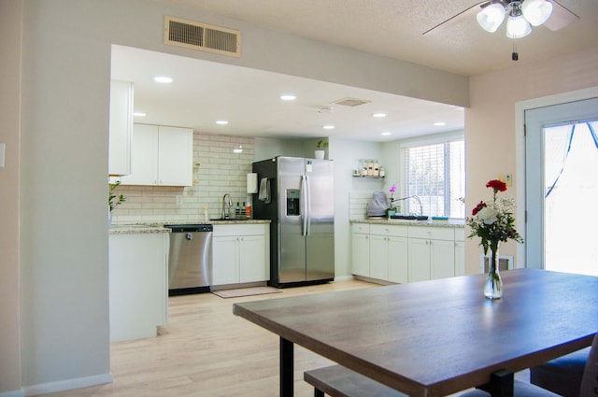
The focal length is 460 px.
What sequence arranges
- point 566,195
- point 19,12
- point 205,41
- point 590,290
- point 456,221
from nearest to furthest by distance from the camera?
point 590,290 < point 19,12 < point 205,41 < point 566,195 < point 456,221

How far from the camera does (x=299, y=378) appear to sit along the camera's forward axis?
9.55 feet

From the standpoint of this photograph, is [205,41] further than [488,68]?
No

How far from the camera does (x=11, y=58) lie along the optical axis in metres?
2.52

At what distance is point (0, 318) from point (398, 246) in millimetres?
4599

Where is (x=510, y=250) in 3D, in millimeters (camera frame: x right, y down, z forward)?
(2009, 497, 4324)

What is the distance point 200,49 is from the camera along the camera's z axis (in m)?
3.19

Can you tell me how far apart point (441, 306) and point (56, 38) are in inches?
102

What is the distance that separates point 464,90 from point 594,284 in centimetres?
290

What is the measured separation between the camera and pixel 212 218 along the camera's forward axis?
6.48 m

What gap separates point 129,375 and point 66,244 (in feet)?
3.12

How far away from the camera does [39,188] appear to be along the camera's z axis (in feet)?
8.66

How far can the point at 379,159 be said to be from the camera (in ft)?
24.0

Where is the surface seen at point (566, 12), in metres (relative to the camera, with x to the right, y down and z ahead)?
(1.33, -0.92, 2.26)

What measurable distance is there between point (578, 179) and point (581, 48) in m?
1.10

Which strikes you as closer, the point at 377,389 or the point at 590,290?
the point at 377,389

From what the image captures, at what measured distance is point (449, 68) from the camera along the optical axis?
446cm

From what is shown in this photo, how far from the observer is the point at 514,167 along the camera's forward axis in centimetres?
429

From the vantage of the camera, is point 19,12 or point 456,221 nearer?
point 19,12

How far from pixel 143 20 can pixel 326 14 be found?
1.23m

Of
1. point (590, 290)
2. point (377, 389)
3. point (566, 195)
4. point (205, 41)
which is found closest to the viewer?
point (377, 389)

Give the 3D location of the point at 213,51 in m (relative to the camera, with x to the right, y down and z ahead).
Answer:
(-0.61, -1.04, 3.23)

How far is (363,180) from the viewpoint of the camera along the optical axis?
7086mm
